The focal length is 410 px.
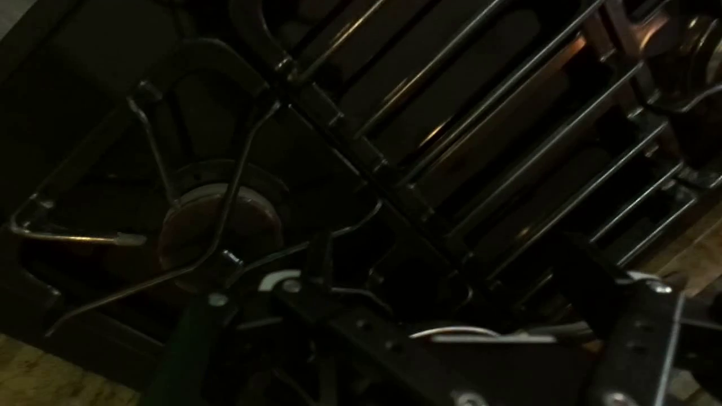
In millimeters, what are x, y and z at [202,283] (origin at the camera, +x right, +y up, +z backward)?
(-119, -58, -306)

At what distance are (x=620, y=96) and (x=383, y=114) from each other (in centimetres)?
20.8

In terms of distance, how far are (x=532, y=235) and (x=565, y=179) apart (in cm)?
6.5

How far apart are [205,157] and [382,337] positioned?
25.3 cm

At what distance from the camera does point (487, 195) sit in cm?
36.4

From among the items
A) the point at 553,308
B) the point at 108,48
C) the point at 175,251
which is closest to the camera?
the point at 108,48

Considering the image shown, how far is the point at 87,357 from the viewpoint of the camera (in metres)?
0.35

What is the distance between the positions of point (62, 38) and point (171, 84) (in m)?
0.07

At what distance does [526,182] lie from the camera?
0.38m

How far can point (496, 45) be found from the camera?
32.9cm

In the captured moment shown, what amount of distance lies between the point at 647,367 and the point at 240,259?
25.9cm

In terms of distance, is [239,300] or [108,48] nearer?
[239,300]

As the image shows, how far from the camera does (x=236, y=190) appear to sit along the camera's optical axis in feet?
0.92

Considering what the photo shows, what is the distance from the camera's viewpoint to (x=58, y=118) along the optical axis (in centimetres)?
27.0

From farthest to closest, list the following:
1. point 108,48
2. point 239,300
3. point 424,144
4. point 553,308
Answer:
point 553,308 > point 424,144 > point 108,48 > point 239,300

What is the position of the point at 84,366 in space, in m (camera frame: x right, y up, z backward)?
(-0.236, -0.137, -0.351)

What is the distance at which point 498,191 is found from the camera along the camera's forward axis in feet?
1.19

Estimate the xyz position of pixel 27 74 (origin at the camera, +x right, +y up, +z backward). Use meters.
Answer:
(-0.205, 0.080, -0.254)

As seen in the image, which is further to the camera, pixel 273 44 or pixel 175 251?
pixel 175 251

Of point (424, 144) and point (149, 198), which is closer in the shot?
point (149, 198)

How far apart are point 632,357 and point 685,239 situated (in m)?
0.45

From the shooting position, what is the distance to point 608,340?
87 millimetres

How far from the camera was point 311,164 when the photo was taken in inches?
12.67
